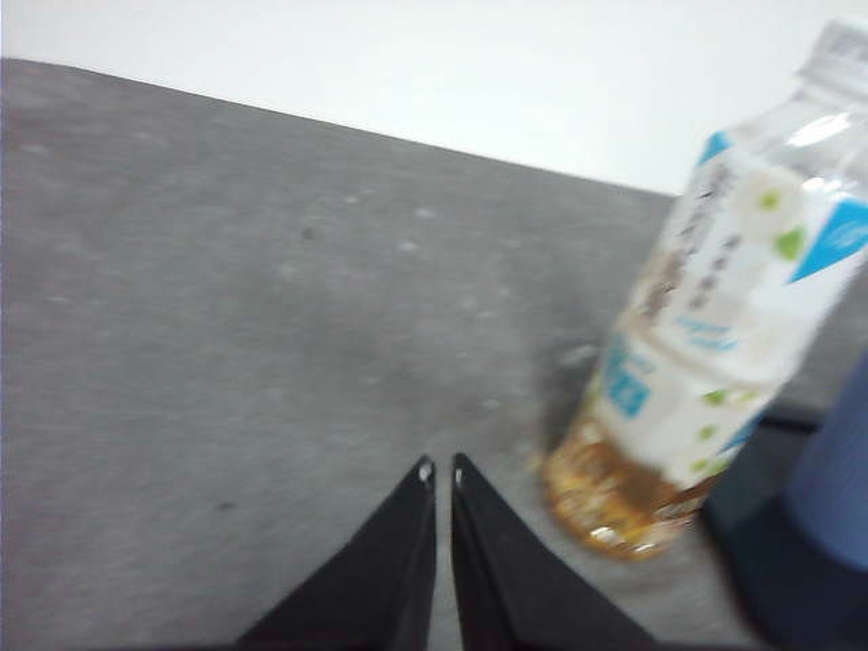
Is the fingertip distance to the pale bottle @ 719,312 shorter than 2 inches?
No
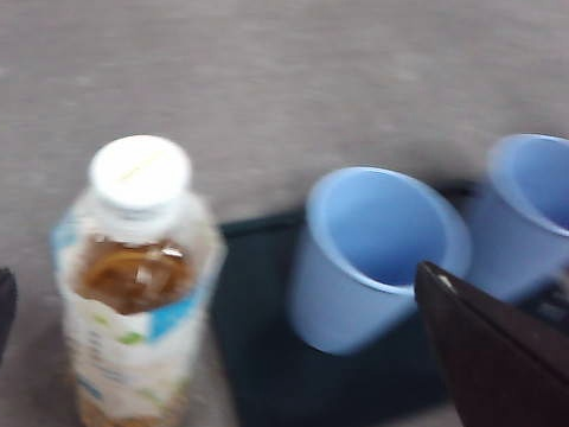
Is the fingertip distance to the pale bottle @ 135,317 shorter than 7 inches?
Yes
